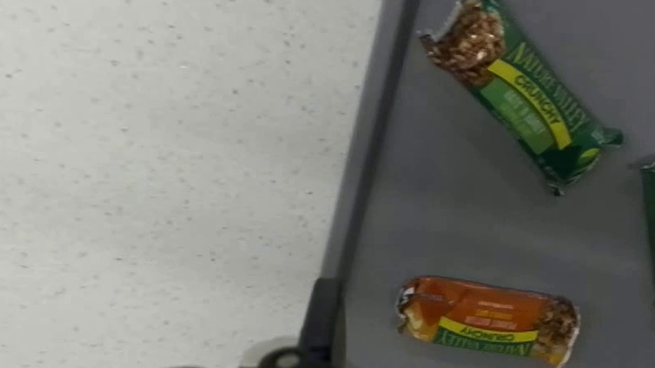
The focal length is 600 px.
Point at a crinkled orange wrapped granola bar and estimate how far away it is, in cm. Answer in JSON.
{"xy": [487, 318], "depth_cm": 38.8}
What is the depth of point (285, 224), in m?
0.38
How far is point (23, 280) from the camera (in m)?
0.39
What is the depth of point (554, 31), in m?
0.33
